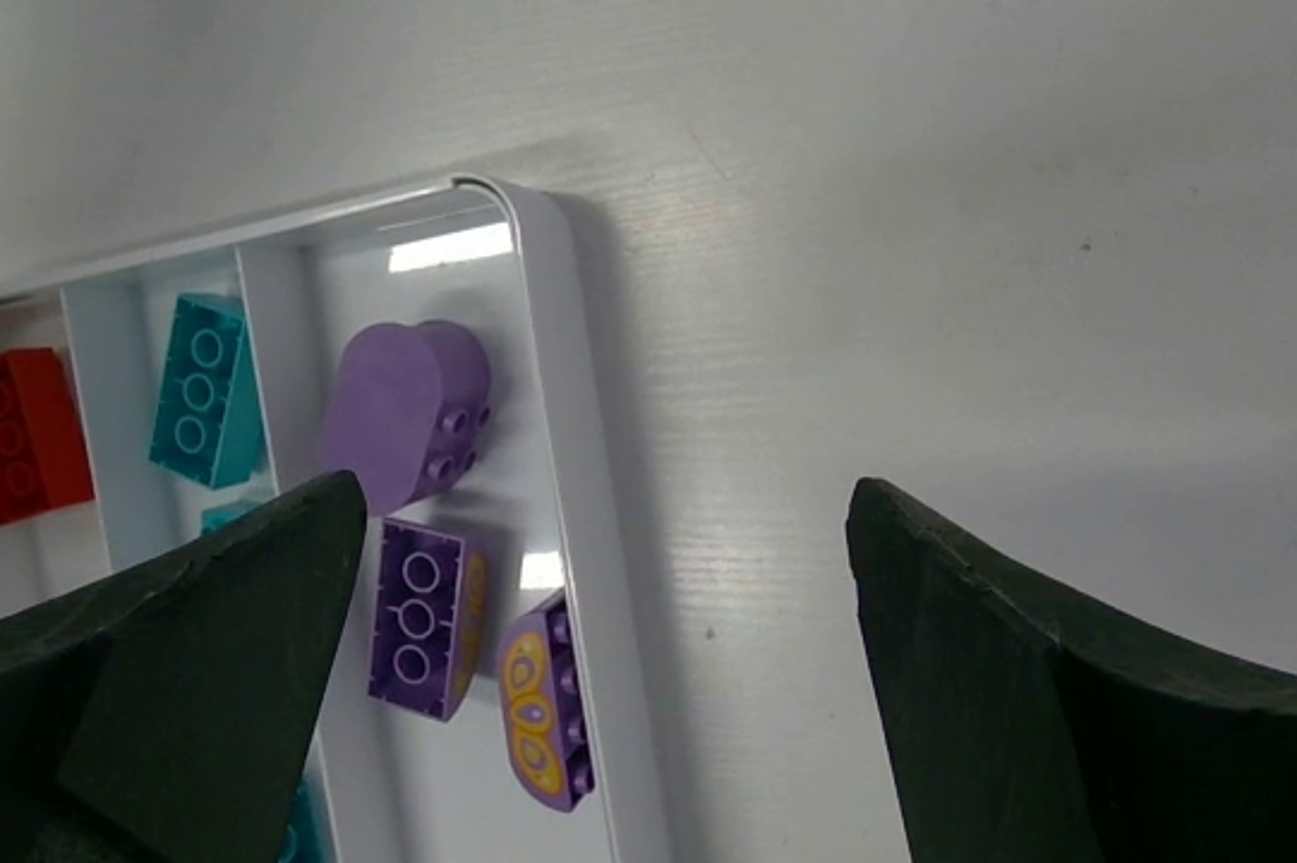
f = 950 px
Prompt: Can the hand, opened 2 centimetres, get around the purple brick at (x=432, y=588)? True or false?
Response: false

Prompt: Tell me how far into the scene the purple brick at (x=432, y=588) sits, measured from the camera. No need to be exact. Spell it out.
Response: thirty-one centimetres

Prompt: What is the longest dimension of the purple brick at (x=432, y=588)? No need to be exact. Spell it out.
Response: six centimetres

